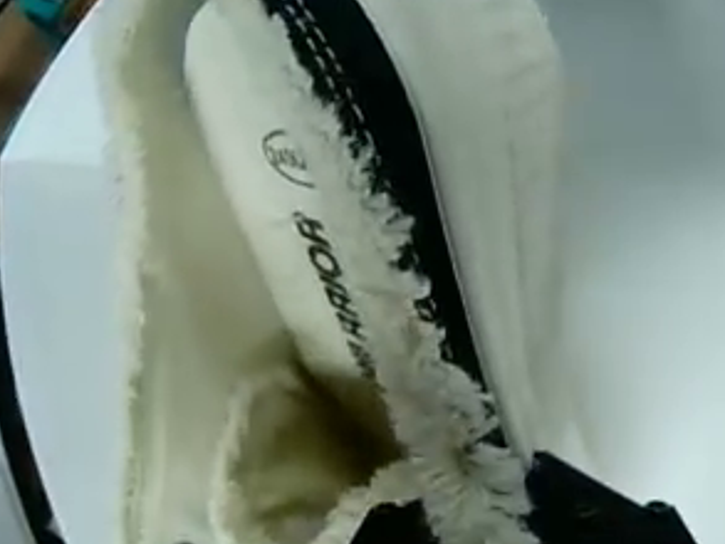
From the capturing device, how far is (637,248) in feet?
0.596

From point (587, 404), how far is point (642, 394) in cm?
2.3

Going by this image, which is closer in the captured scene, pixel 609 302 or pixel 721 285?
pixel 721 285

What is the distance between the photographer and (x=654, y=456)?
0.179 meters

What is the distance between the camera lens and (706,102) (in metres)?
0.158

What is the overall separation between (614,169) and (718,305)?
6.8cm

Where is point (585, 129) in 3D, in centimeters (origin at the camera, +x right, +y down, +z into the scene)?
(8.7, -5.8, 19.1)

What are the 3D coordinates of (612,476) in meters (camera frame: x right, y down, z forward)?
(0.100, 0.087, 0.189)

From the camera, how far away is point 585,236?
0.635 ft

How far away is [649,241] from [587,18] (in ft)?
0.326

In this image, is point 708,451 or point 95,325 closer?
point 708,451

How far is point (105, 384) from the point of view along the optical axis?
0.808 ft

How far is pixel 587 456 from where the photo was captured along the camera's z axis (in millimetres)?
194

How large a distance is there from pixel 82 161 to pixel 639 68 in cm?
28.0

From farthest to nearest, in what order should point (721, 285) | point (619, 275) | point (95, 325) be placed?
1. point (95, 325)
2. point (619, 275)
3. point (721, 285)

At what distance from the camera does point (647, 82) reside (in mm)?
176

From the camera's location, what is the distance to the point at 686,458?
0.562ft

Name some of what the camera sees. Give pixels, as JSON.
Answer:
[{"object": "cream shoe", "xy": [332, 238]}]
